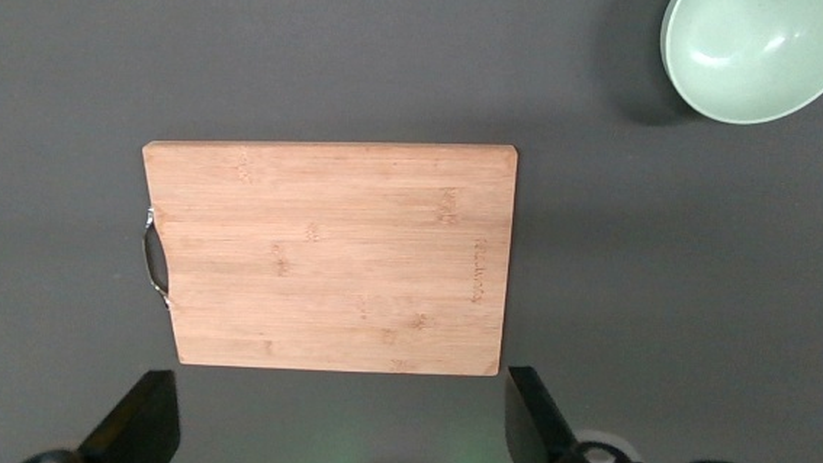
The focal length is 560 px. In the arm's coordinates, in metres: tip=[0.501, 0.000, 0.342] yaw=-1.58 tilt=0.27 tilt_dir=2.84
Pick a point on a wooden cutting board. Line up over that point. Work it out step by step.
Wooden cutting board: at (318, 257)
Going straight down, the gripper lands at: (397, 128)
Gap right in the image ≈ -0.073 m
Gap up in the image ≈ -0.121 m
Image right, in the arm's axes = (cos(yaw), sin(yaw)) = (cos(-1.58), sin(-1.58)) = (-0.009, -1.000)
Image up, in the arm's axes = (-sin(yaw), cos(yaw)) = (1.000, -0.009)
Move = gap right × image right + gap up × image up = -0.073 × (-0.009, -1.000) + (-0.121) × (1.000, -0.009) = (-0.120, 0.074) m
Goal = tip + move = (0.501, 0.000) + (-0.120, 0.074) = (0.381, 0.074) m
Length of the move = √((-0.120)² + 0.074²) = 0.141 m
Lined up already (within 0.02 m)? 0.141 ≥ 0.02, so no
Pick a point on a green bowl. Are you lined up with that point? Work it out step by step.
Green bowl: at (749, 26)
Going straight down, the gripper lands at: (397, 128)
Gap right in the image ≈ 0.276 m
Gap up in the image ≈ 0.084 m
Image right, in the arm's axes = (cos(yaw), sin(yaw)) = (cos(-1.58), sin(-1.58)) = (-0.009, -1.000)
Image up, in the arm's axes = (-sin(yaw), cos(yaw)) = (1.000, -0.009)
Move = gap right × image right + gap up × image up = 0.276 × (-0.009, -1.000) + 0.084 × (1.000, -0.009) = (0.082, -0.277) m
Goal = tip + move = (0.501, 0.000) + (0.082, -0.277) = (0.583, -0.277) m
Length of the move = √(0.082² + (-0.277)²) = 0.289 m
Lined up (within 0.02 m)? 0.289 ≥ 0.02, so no
